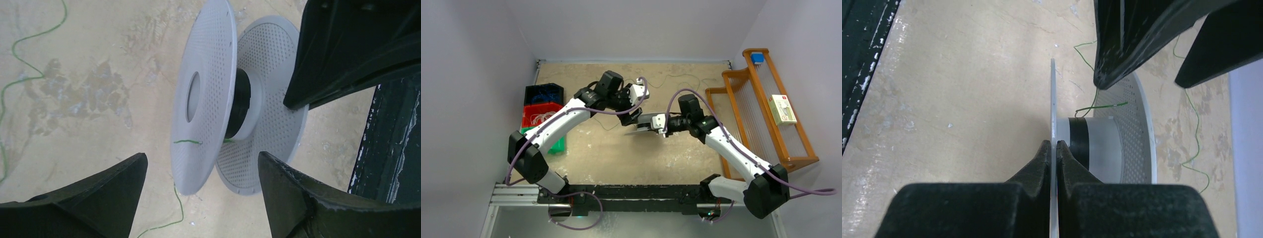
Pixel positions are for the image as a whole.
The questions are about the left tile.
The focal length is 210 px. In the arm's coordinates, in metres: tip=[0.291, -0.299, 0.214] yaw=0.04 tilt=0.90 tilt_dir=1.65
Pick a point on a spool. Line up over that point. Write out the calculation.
Spool: pixel (209, 99)
Going straight down, the gripper lands at: (203, 155)
Error right in the image ≈ 0.003 m
Error up in the image ≈ 0.043 m
Image right, in the arm's axes = (cos(yaw), sin(yaw)) = (cos(0.04), sin(0.04)) = (0.999, 0.040)
Image up, in the arm's axes = (-sin(yaw), cos(yaw)) = (-0.040, 0.999)
Move = error right × image right + error up × image up = 0.003 × (0.999, 0.040) + 0.043 × (-0.040, 0.999) = (0.001, 0.043) m
Goal = tip + move = (0.291, -0.299) + (0.001, 0.043) = (0.292, -0.256) m
Distance to move = √(0.001² + 0.043²) = 0.043 m
Lined up before the move (within 0.02 m)? 0.043 ≥ 0.02, so no
